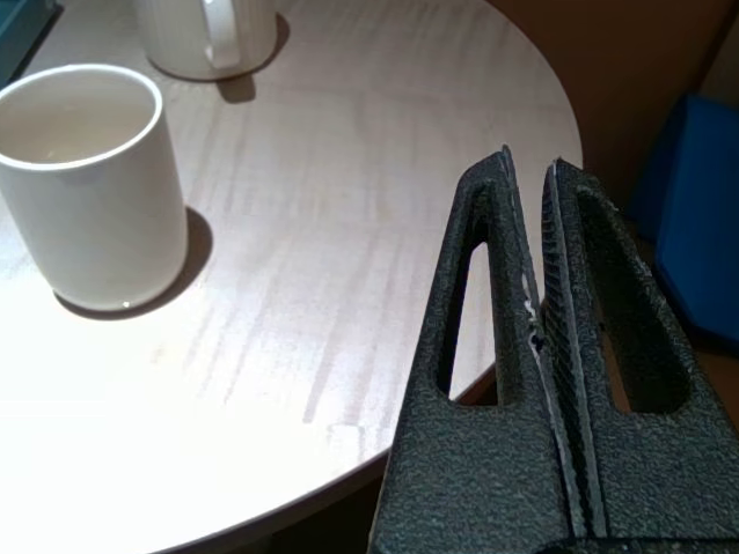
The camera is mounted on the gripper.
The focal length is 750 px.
- Is the smooth white cup near [72, 126] under 0.1 metres across?
= yep
- As the image shows it, is the smooth white cup near [72, 126] left or right of the handle near [221, 51]?
= left
